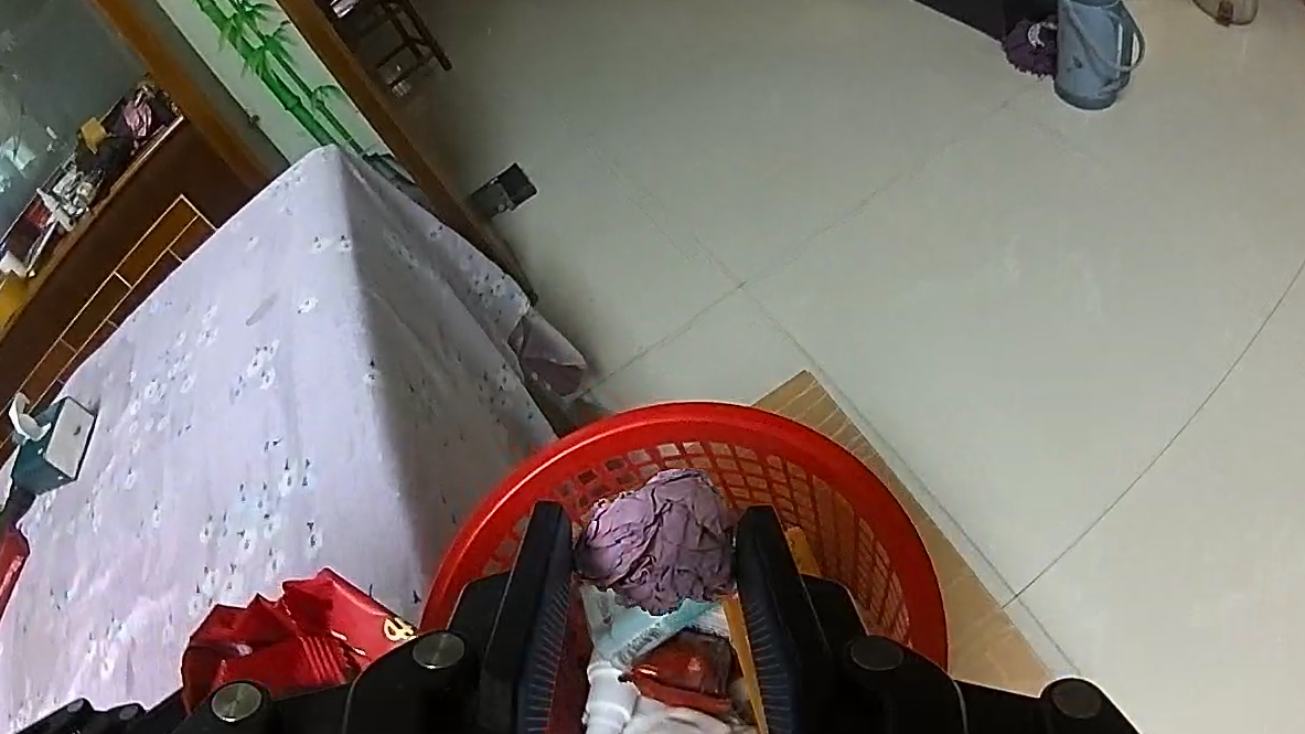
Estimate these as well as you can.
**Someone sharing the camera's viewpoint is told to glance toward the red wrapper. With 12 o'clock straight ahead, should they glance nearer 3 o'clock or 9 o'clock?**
9 o'clock

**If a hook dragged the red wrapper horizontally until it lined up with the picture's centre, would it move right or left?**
right

